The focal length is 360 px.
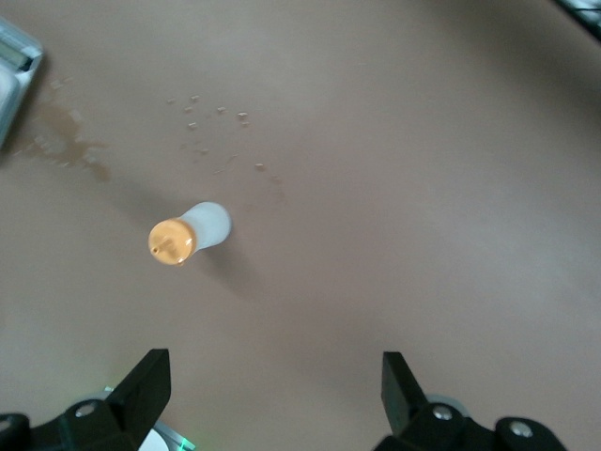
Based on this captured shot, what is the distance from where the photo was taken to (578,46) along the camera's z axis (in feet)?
1.738

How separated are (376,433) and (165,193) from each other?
551mm

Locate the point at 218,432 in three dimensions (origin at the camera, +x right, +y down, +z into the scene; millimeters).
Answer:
(-153, 372, 652)

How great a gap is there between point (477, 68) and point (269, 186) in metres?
0.361

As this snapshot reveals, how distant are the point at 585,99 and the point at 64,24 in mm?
797

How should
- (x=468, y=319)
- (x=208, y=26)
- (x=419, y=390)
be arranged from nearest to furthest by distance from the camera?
(x=419, y=390) < (x=208, y=26) < (x=468, y=319)

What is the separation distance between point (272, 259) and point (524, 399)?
49.5 cm

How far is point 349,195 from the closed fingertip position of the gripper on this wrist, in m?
0.434

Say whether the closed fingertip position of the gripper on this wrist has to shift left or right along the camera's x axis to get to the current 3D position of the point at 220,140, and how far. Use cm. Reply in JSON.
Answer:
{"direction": "left", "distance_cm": 11.8}

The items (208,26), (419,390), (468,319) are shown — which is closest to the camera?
(419,390)

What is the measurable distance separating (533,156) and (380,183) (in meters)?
0.238

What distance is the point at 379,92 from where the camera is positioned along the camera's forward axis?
549mm

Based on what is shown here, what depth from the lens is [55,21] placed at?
0.549 meters

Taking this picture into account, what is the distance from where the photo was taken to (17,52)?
0.538 meters

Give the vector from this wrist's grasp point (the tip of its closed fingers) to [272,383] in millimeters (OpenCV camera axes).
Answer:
(-41, 214, 468)

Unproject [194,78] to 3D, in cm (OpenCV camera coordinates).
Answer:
(-16.6, -22.8, 55.5)

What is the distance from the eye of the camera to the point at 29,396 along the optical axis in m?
0.654

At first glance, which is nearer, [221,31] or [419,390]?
[419,390]

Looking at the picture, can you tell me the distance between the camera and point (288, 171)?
572mm

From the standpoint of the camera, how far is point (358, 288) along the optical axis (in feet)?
1.964

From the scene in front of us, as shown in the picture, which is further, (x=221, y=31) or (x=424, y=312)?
(x=424, y=312)

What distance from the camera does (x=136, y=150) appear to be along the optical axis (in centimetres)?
57.6

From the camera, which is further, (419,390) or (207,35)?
(207,35)

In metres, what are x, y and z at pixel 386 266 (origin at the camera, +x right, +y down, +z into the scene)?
(0.136, 0.064, 0.591)

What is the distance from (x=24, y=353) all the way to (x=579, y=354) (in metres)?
0.959

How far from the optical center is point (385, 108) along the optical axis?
1.811 ft

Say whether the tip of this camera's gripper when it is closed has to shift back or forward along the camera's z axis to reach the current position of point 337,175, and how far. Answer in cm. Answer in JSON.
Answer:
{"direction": "forward", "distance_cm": 40.7}
